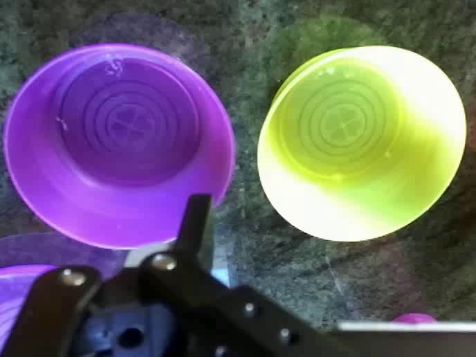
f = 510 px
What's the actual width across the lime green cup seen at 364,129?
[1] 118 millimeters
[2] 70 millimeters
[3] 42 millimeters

1

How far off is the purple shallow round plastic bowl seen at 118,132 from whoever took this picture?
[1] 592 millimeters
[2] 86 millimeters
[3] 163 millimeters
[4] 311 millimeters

4

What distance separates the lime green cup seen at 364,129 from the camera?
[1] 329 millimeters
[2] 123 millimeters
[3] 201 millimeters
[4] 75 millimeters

1

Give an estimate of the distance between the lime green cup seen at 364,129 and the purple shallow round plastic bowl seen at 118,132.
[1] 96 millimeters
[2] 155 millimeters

2

